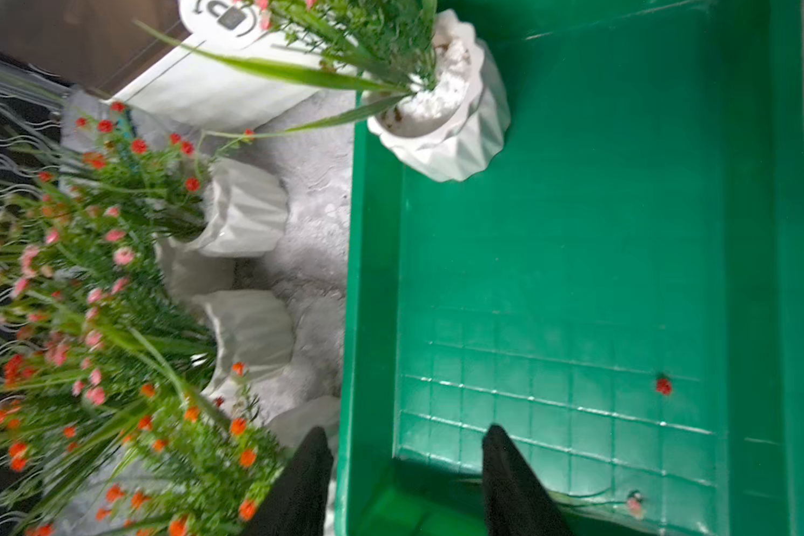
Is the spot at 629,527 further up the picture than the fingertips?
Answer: no
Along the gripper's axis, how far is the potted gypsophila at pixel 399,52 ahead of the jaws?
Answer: 166 mm
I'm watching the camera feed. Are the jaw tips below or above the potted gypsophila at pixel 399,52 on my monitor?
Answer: below
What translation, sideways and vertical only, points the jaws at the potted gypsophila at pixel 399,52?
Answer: left: 7 mm / up: 86 mm
